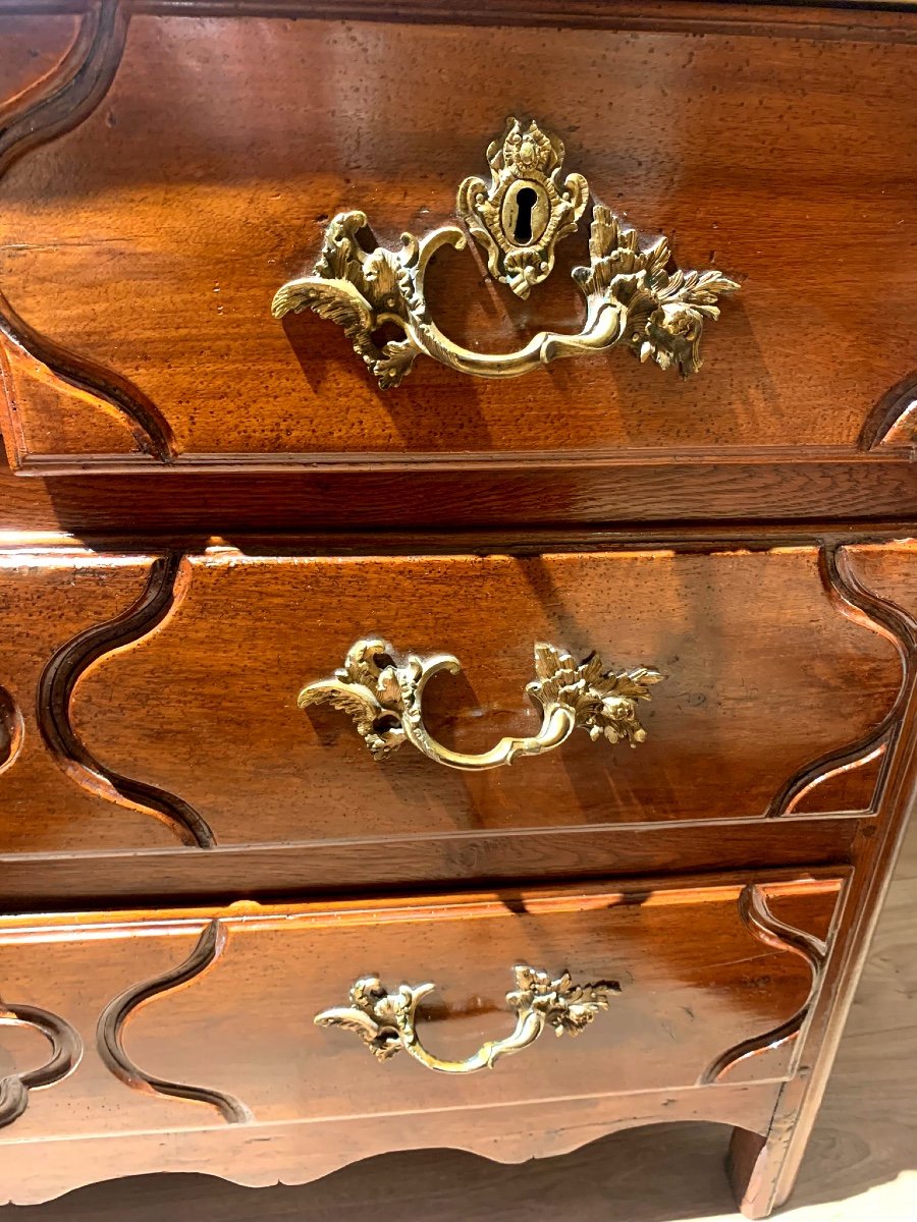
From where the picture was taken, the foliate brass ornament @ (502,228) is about 49 cm away.
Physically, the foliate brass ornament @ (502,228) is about 18 cm in length.
